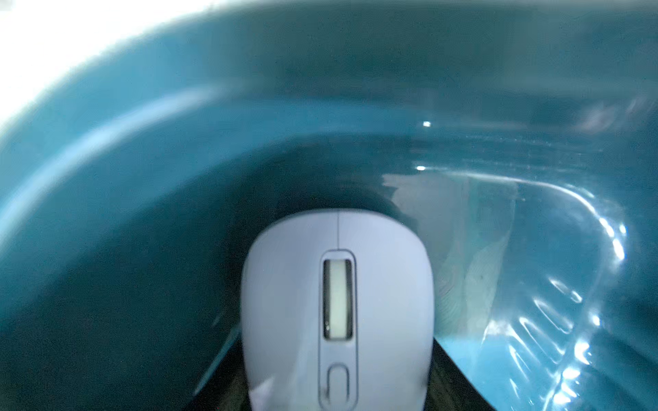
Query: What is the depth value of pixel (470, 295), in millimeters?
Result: 98
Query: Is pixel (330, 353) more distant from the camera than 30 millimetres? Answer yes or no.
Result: Yes.
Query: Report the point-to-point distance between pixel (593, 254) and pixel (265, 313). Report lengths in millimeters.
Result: 120
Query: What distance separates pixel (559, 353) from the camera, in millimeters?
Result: 103
